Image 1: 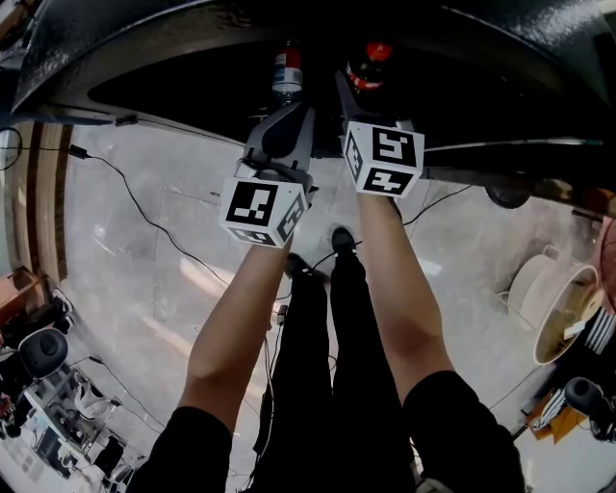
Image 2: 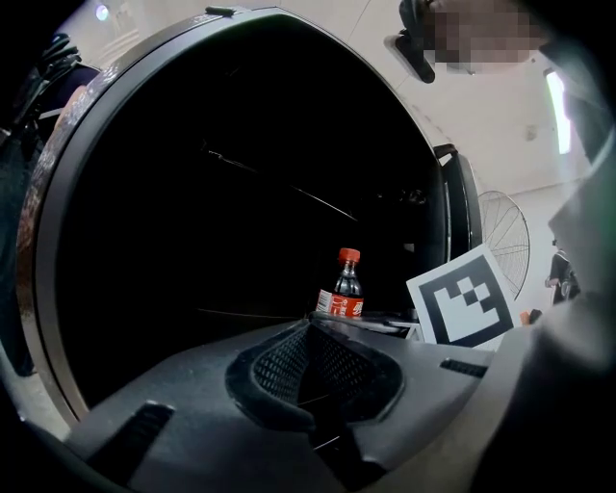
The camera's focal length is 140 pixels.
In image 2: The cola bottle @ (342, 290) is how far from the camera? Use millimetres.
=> 176 millimeters
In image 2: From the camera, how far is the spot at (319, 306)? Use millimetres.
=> 182 millimeters
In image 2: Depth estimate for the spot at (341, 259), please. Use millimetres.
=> 206 millimeters
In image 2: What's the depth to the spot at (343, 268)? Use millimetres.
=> 202 millimeters
